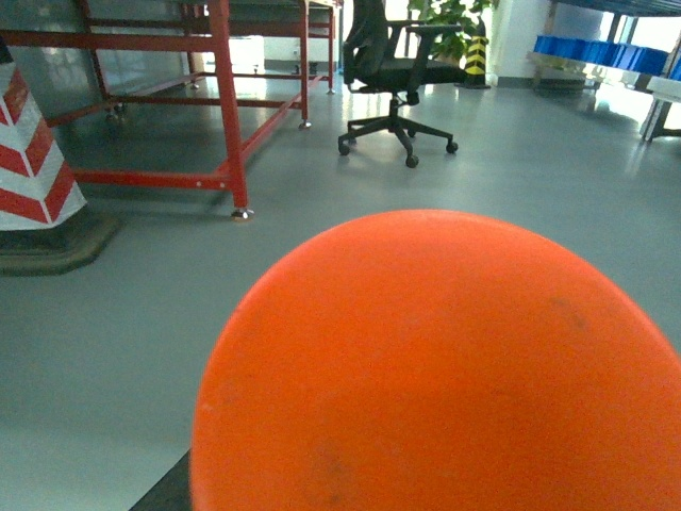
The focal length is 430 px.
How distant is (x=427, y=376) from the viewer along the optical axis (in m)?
0.071

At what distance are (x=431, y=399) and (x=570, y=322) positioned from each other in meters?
0.029

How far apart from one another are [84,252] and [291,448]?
1.405 m

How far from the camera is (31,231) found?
121.1cm

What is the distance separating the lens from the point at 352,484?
6.3cm

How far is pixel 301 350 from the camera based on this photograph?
0.073 m

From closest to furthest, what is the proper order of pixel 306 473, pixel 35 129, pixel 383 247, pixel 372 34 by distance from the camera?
pixel 306 473 → pixel 383 247 → pixel 35 129 → pixel 372 34

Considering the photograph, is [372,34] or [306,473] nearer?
[306,473]

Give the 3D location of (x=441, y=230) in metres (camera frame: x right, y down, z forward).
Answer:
(0.019, -0.007, 0.089)

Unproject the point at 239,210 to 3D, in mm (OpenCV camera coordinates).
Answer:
(-379, -196, 1512)

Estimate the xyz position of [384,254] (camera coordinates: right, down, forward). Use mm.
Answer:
(7, -2, 84)

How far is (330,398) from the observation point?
6.9cm

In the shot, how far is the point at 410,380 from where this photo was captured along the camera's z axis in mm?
70

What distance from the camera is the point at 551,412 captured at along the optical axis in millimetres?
68

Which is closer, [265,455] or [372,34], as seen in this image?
[265,455]

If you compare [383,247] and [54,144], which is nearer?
[383,247]

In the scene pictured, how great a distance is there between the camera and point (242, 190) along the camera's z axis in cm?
147.1

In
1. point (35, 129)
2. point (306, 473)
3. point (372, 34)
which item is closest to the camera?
point (306, 473)

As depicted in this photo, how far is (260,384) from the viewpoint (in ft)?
0.233

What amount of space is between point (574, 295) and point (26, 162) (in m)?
1.416
